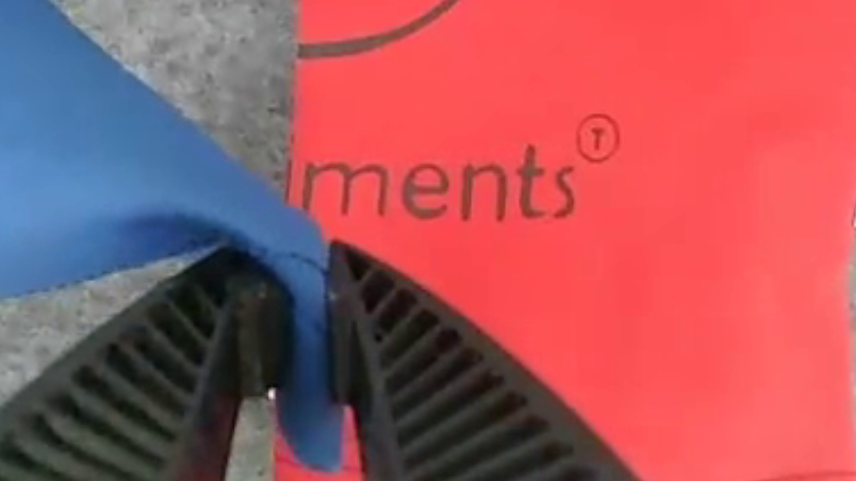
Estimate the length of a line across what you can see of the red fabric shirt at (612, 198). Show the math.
Real size ≈ 13.6 cm
Opposite edges: (289, 171), (852, 219)
Apparent size = √((852 − 289)² + (219 − 171)²) = 565 px
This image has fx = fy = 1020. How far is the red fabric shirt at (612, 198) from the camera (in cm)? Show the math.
Distance = focal length × real size / apparent size = 1020 × 13.6 / 565 = 24.6 cm
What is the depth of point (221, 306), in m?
0.121
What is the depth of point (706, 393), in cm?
24.2
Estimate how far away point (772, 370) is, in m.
0.243
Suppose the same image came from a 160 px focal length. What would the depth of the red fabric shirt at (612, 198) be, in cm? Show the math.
Distance = focal length × real size / apparent size = 160 × 13.6 / 565 = 3.9 cm
